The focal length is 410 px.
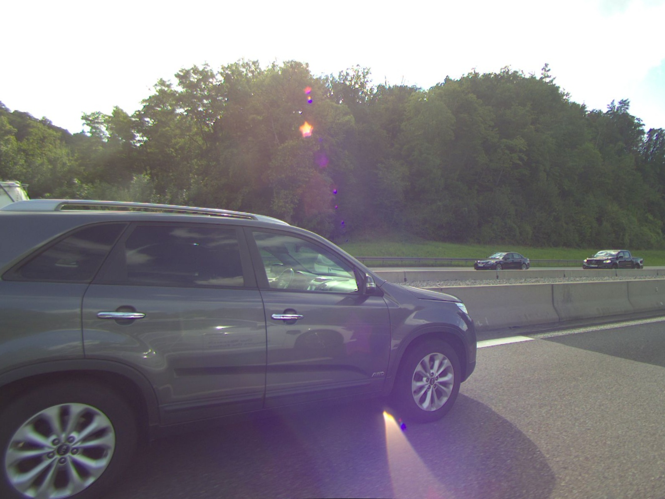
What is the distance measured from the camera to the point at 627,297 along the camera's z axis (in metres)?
11.1

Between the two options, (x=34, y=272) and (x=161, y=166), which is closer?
(x=34, y=272)

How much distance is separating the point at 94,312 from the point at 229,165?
4558cm

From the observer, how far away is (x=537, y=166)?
76402mm

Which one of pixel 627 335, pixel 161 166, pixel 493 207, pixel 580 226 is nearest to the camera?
pixel 627 335

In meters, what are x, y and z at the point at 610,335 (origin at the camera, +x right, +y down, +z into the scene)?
(5.17, 1.53, 7.36)

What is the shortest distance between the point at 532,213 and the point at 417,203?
21673 millimetres

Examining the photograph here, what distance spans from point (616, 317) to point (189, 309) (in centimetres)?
1000

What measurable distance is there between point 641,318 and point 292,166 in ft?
121

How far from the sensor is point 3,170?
1457 inches

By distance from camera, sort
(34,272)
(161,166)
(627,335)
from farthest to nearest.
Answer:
(161,166), (627,335), (34,272)

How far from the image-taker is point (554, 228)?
229ft

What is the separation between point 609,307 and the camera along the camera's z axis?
34.1 ft

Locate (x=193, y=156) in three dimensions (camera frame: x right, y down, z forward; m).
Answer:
(-16.60, -10.75, 49.83)

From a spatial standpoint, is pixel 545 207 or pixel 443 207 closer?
pixel 443 207

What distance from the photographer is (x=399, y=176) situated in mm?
61122

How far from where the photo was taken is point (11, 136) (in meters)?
39.4

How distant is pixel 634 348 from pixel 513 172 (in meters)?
78.8

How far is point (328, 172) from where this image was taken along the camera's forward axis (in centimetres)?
5019

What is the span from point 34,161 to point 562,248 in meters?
68.4

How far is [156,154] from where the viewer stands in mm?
47936

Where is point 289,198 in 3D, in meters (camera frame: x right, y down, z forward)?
(-4.64, -5.45, 45.48)

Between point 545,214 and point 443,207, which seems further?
point 545,214
